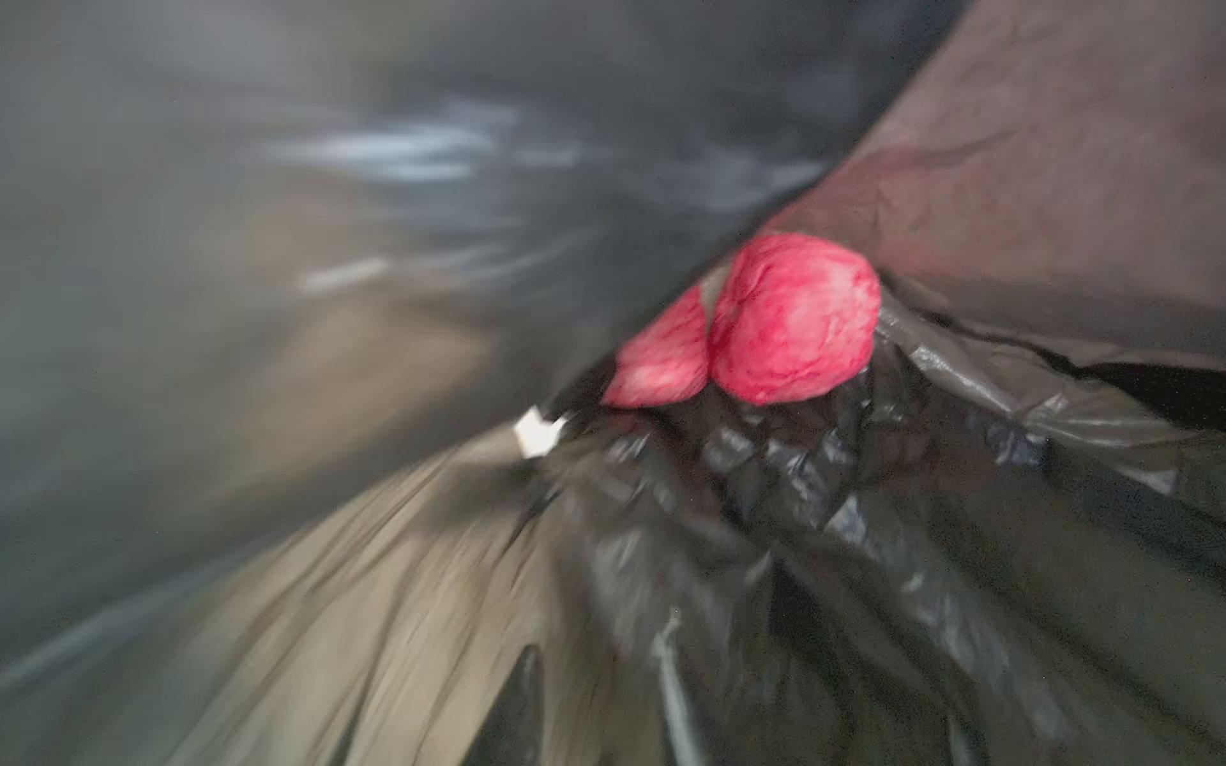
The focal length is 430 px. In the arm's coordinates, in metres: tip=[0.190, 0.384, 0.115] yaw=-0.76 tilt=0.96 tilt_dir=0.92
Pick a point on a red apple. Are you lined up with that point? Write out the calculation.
Red apple: pixel (795, 318)
Spot straight below the gripper: (641, 650)
Gap right in the picture ≈ 0.071 m
Gap up in the picture ≈ 0.113 m
Picture right, in the arm's axes = (cos(yaw), sin(yaw)) = (cos(-0.76), sin(-0.76)) = (0.725, -0.689)
Picture up, in the arm's axes = (-sin(yaw), cos(yaw)) = (0.689, 0.725)
Move = gap right × picture right + gap up × picture up = 0.071 × (0.725, -0.689) + 0.113 × (0.689, 0.725) = (0.129, 0.033) m
Target = tip + move = (0.190, 0.384) + (0.129, 0.033) = (0.319, 0.417) m
Distance to move = √(0.129² + 0.033²) = 0.133 m
Lined up (within 0.02 m)? 0.133 ≥ 0.02, so no
